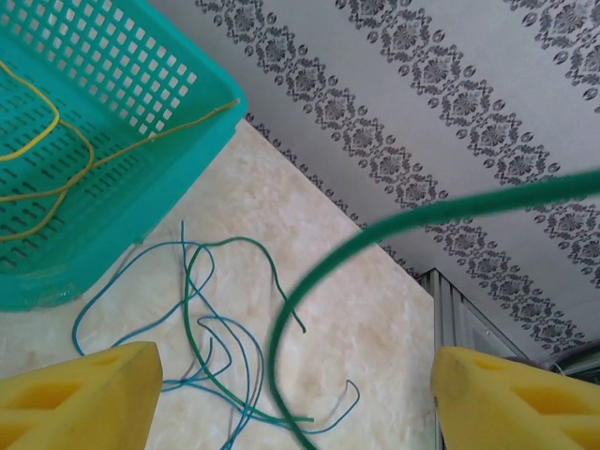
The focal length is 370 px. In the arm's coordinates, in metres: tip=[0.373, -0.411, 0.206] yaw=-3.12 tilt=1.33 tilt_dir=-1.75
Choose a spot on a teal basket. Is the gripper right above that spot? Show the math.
Teal basket: at (122, 74)
Where the gripper would land: below the picture
Offset right in the picture ≈ -0.098 m
Offset up in the picture ≈ 0.278 m
Picture right, in the arm's axes = (cos(yaw), sin(yaw)) = (cos(-3.12), sin(-3.12)) = (-1.000, -0.022)
Picture up, in the arm's axes = (-sin(yaw), cos(yaw)) = (0.022, -1.000)
Move = offset right × picture right + offset up × picture up = -0.098 × (-1.000, -0.022) + 0.278 × (0.022, -1.000) = (0.104, -0.276) m
New position = tip + move = (0.373, -0.411) + (0.104, -0.276) = (0.477, -0.687) m
Length of the move = √(0.104² + (-0.276)²) = 0.295 m
Lined up (within 0.02 m)? 0.295 ≥ 0.02, so no
